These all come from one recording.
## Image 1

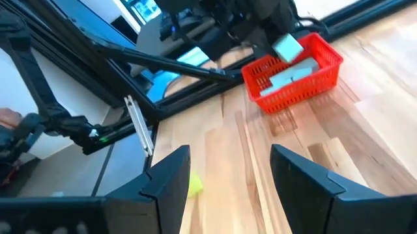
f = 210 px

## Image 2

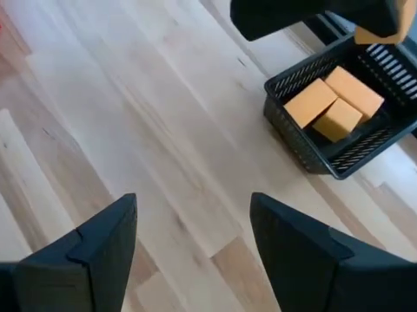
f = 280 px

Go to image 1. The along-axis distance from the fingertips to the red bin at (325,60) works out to 0.281 m.
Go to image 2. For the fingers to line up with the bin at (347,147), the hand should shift 0.183 m to the right.
